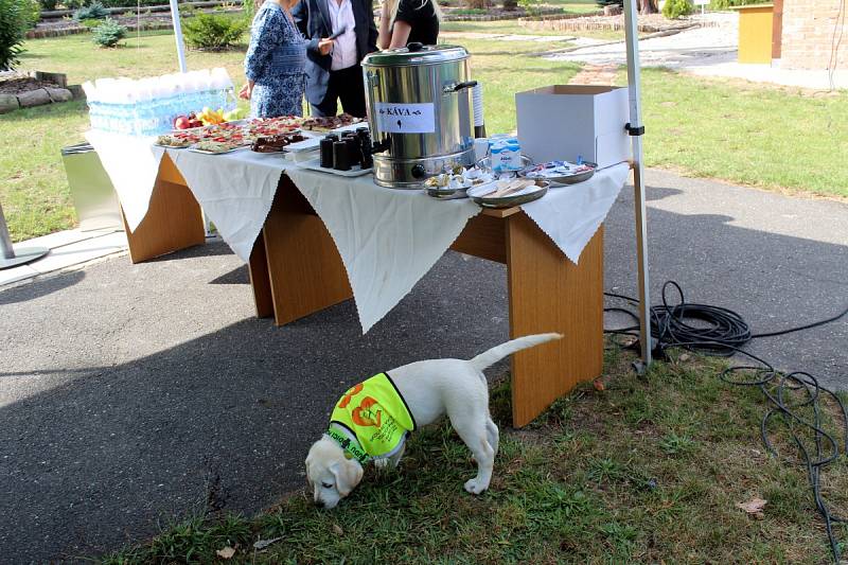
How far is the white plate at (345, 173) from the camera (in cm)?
328.9
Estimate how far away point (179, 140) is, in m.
4.32
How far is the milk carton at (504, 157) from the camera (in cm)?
304.1
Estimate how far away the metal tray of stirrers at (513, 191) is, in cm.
267.4
